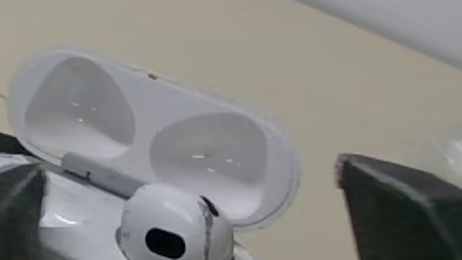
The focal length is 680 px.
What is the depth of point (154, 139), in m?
0.114
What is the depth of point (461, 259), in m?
0.068
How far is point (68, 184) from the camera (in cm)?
11.4
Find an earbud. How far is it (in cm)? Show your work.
Position in the image: (173, 233)
Edge pixels: (122, 220), (232, 257)
Size in pixels = sqrt((232 - 122)**2 + (257 - 220)**2) = 116 px
Physical size ~ 1.8 cm
Depth = focal length * physical size / size in pixels = 680 * 1.8 / 116 = 10.6 cm
